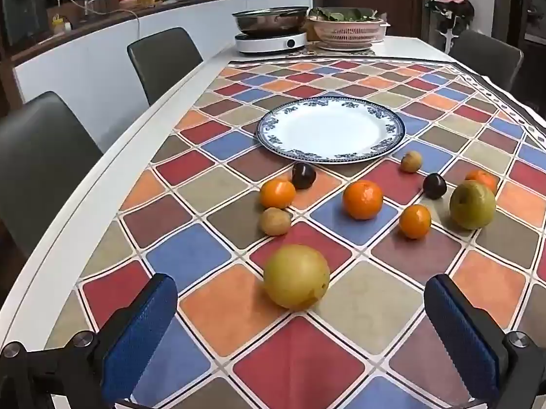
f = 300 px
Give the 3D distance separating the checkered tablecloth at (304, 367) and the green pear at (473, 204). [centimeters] 20.3 cm
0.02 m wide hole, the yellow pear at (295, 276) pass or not no
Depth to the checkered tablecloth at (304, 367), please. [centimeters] 17.9 cm
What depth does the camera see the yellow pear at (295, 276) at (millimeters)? 196 mm
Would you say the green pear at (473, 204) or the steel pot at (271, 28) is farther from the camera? the steel pot
